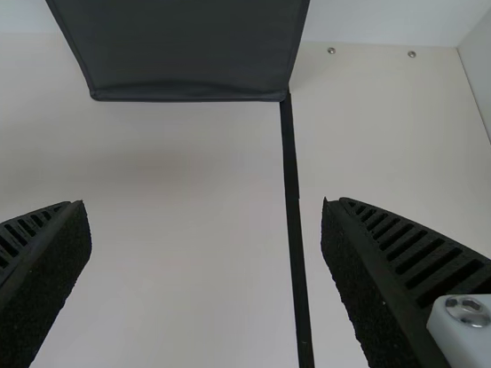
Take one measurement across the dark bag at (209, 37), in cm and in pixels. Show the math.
Actual size ~ 28.8 cm
Opposite edges: (66, 37), (299, 37)
Size in the image = 299 - 66 = 233 px
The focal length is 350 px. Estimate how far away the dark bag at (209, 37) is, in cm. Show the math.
Depth = focal length * actual size / size in the image = 350 * 28.8 / 233 = 43.3 cm
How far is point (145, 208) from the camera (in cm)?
45.6
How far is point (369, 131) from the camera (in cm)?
52.4
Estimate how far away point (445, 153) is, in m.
0.516
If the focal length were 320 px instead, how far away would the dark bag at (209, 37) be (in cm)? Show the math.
Depth = focal length * actual size / size in the image = 320 * 28.8 / 233 = 39.6 cm
